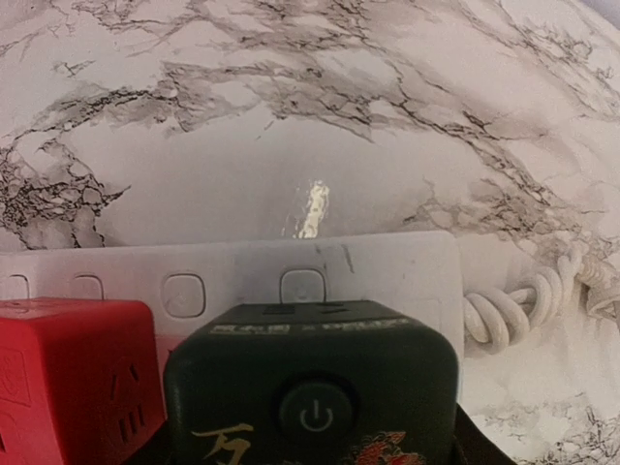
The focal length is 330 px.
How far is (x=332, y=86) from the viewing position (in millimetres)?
154

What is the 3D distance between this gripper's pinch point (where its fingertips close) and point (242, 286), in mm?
45

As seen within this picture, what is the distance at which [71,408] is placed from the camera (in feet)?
0.197

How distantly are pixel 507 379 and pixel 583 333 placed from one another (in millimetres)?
63

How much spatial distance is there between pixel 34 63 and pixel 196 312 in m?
0.203

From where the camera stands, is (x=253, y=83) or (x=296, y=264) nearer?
(x=296, y=264)

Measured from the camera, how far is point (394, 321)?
0.203 feet

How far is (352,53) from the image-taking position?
0.515 feet

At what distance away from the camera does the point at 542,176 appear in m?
0.152

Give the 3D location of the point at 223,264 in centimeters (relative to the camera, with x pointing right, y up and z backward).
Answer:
(-2.8, -1.2, -11.8)

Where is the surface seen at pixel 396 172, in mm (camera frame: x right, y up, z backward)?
(44, 27, -149)

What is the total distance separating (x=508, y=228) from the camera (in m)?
0.148

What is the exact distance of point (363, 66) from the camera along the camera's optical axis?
0.156 meters

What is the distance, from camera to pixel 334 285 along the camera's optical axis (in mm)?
118

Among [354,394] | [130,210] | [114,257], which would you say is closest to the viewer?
[354,394]

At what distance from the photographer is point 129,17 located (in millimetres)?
158

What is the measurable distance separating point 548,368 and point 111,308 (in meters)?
0.210

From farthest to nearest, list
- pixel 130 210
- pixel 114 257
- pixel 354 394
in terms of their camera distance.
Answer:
pixel 130 210 → pixel 114 257 → pixel 354 394

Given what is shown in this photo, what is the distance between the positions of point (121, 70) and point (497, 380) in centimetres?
26.0

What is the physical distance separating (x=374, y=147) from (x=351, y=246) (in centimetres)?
5.5

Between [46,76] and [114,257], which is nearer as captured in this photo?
[114,257]

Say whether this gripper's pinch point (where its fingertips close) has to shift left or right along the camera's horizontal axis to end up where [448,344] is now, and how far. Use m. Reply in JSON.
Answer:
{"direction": "right", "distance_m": 0.026}

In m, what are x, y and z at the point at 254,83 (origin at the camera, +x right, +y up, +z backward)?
(-0.024, 0.072, -0.153)

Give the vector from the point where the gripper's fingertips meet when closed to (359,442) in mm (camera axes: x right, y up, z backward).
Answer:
(10, 12, 40)

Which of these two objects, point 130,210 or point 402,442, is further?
point 130,210

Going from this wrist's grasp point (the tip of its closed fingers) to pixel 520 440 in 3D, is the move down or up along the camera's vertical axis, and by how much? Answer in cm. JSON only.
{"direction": "down", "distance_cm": 6.6}

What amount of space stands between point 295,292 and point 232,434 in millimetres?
68
